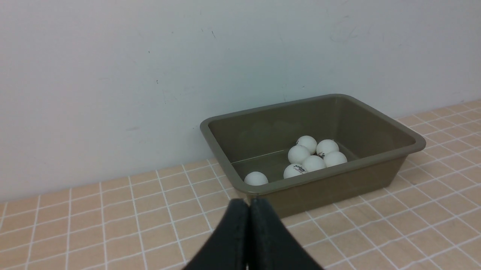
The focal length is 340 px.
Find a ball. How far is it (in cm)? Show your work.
Location: (328, 146)
Opposite edges: (316, 152), (336, 142)
Size in pixels = sqrt((336 - 316)**2 + (152 - 142)**2) = 22 px
Actual size ~ 3.9 cm
Distance from the camera = focal length * actual size / size in pixels = 340 * 3.9 / 22 = 60.3 cm
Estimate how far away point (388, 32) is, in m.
0.66
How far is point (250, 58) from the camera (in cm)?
59.3
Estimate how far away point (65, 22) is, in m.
0.47
